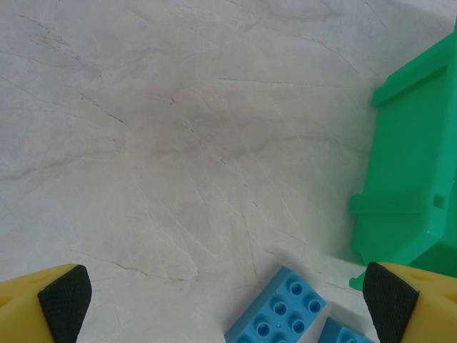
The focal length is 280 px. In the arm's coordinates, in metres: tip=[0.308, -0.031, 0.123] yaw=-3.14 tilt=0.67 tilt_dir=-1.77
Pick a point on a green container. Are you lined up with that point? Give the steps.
Green container: pixel (415, 178)
Where the gripper would land, going straight down: (202, 252)
Gap right in the image ~ 0.116 m
Gap up in the image ~ 0.044 m
Image right, in the arm's axes = (cos(yaw), sin(yaw)) = (cos(-3.14), sin(-3.14)) = (-1.000, -0.002)
Image up, in the arm's axes = (-sin(yaw), cos(yaw)) = (0.002, -1.000)
Move = gap right * image right + gap up * image up = 0.116 * (-1.000, -0.002) + 0.044 * (0.002, -1.000) = (-0.116, -0.044) m
New position = tip + move = (0.308, -0.031) + (-0.116, -0.044) = (0.192, -0.075) m
Distance to move = sqrt((-0.116)**2 + (-0.044)**2) = 0.124 m
Lined up (within 0.02 m)? 0.124 >= 0.02, so no
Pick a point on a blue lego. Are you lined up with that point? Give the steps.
Blue lego: pixel (278, 313)
Where the gripper would land, going straight down: (202, 252)
Gap right in the image ~ 0.047 m
Gap up in the image ~ -0.036 m
Image right, in the arm's axes = (cos(yaw), sin(yaw)) = (cos(-3.14), sin(-3.14)) = (-1.000, -0.002)
Image up, in the arm's axes = (-sin(yaw), cos(yaw)) = (0.002, -1.000)
Move = gap right * image right + gap up * image up = 0.047 * (-1.000, -0.002) + (-0.036) * (0.002, -1.000) = (-0.047, 0.036) m
New position = tip + move = (0.308, -0.031) + (-0.047, 0.036) = (0.261, 0.005) m
Distance to move = sqrt((-0.047)**2 + 0.036**2) = 0.059 m
Lined up (within 0.02 m)? 0.059 >= 0.02, so no
